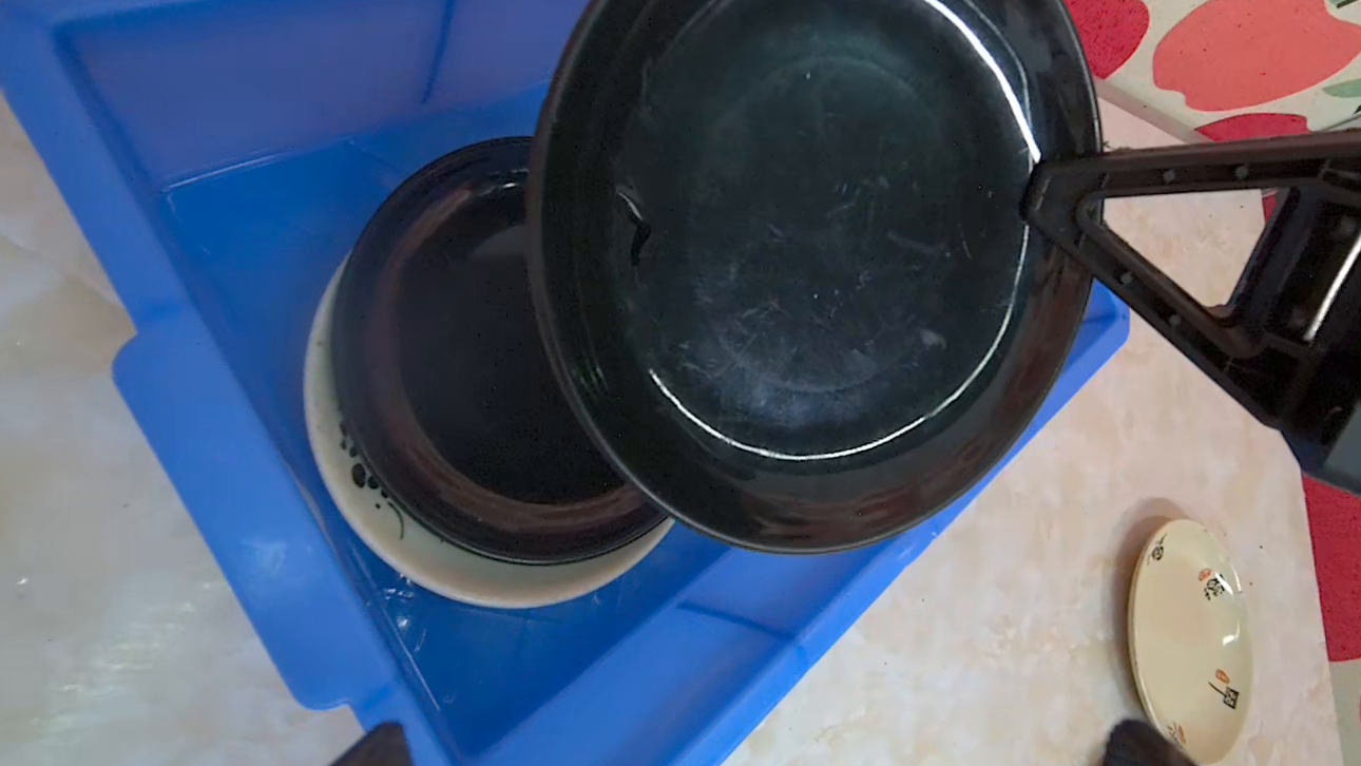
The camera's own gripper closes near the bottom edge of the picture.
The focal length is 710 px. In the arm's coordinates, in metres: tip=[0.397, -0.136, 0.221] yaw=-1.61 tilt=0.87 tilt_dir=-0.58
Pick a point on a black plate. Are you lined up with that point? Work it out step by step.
Black plate: pixel (816, 223)
Going straight down, the gripper lands at: (467, 623)
Gap right in the picture: about 0.051 m
Gap up in the picture: about 0.102 m
Picture right, in the arm's axes = (cos(yaw), sin(yaw)) = (cos(-1.61), sin(-1.61)) = (-0.039, -0.999)
Picture up, in the arm's axes = (-sin(yaw), cos(yaw)) = (0.999, -0.039)
Move = gap right * picture right + gap up * picture up = 0.051 * (-0.039, -0.999) + 0.102 * (0.999, -0.039) = (0.100, -0.055) m
Goal = tip + move = (0.397, -0.136) + (0.100, -0.055) = (0.497, -0.191) m
Length of the move = sqrt(0.100^2 + (-0.055)^2) = 0.114 m
Lined up (within 0.02 m)? 0.114 >= 0.02, so no
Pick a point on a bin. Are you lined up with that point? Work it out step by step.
Bin: pixel (225, 59)
Going straight down, the gripper lands at: (467, 623)
Gap right in the picture: about -0.088 m
Gap up in the picture: about 0.148 m
Picture right, in the arm's axes = (cos(yaw), sin(yaw)) = (cos(-1.61), sin(-1.61)) = (-0.039, -0.999)
Picture up, in the arm's axes = (-sin(yaw), cos(yaw)) = (0.999, -0.039)
Move = gap right * picture right + gap up * picture up = -0.088 * (-0.039, -0.999) + 0.148 * (0.999, -0.039) = (0.151, 0.082) m
Goal = tip + move = (0.397, -0.136) + (0.151, 0.082) = (0.548, -0.054) m
Length of the move = sqrt(0.151^2 + 0.082^2) = 0.172 m
Lined up (within 0.02 m)? 0.172 >= 0.02, so no
